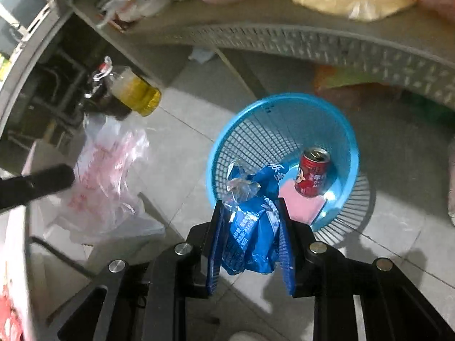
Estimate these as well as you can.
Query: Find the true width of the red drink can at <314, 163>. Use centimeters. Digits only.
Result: 5.8
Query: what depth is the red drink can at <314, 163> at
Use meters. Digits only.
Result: 0.411
